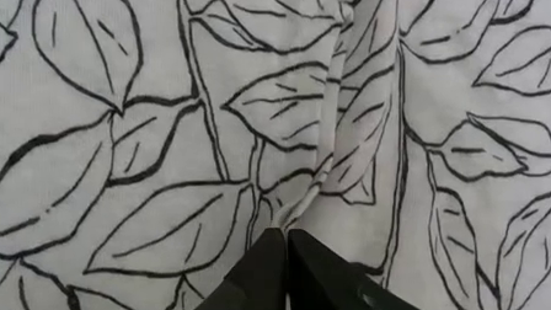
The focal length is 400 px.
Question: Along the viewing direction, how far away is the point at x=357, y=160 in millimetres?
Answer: ~138 mm

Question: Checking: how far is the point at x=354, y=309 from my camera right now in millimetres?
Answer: ~63 mm

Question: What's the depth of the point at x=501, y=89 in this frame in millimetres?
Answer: ~156 mm

